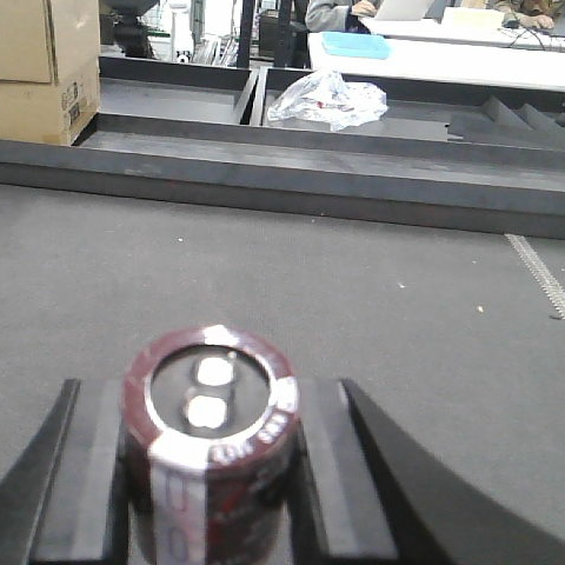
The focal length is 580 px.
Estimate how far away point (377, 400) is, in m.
0.585
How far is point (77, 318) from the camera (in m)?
0.667
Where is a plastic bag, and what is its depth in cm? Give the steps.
Position in the image: (319, 97)
Edges: (283, 92), (387, 108)
Apparent span = √((387 − 283)² + (108 − 92)²) = 105 px
True span ≈ 27.5 cm
Depth = focal length × true span / apparent span = 580 × 27.5 / 105 = 151.9 cm
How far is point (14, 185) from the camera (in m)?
0.943
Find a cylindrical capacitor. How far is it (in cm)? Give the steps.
Position in the image: (210, 394)
Edges: (127, 445), (294, 445)
Apparent span = 294 − 127 = 167 px
True span ≈ 2.6 cm
Depth = focal length × true span / apparent span = 580 × 2.6 / 167 = 9.0 cm
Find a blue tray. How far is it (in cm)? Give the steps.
Position in the image: (338, 44)
Edges: (324, 42), (390, 47)
Apparent span = √((390 − 324)² + (47 − 42)²) = 66 px
True span ≈ 23.4 cm
Depth = focal length × true span / apparent span = 580 × 23.4 / 66 = 205.6 cm
